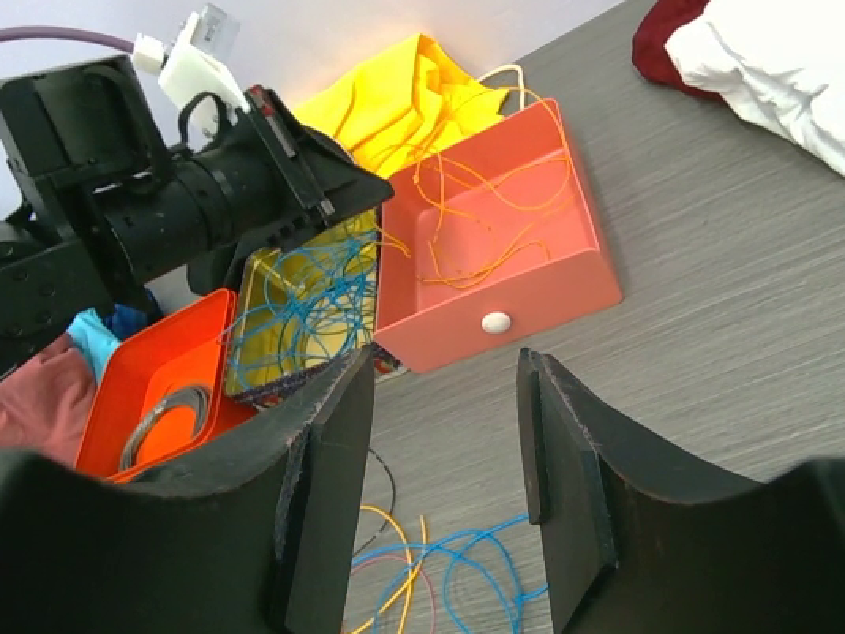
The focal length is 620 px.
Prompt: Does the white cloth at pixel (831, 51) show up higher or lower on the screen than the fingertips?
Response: higher

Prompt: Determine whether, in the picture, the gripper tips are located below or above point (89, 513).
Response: above

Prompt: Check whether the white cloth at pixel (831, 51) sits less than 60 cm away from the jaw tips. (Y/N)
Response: Y

